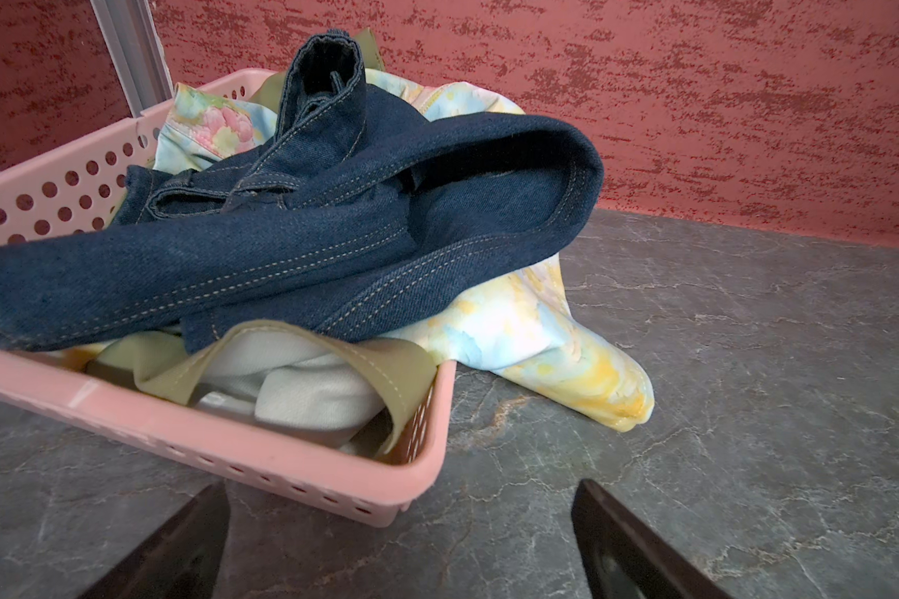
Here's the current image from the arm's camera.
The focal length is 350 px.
Turning the image 90 degrees clockwise, in which half would the pink perforated basket near (227, 428) land, bottom or top?
Answer: top
With col = int(2 * x / width), which index would the pink perforated basket near (227, 428) get, column 1 or column 0?
Answer: column 0
Which way in the image should the dark blue denim skirt near (283, 230) be dragged so it ends up nearer the pastel flowered skirt near (525, 326), right or left?
Answer: right
In standard pixel coordinates, does the pastel flowered skirt near (525, 326) have a smaller x-coordinate than the dark blue denim skirt near (283, 230)?
Answer: no
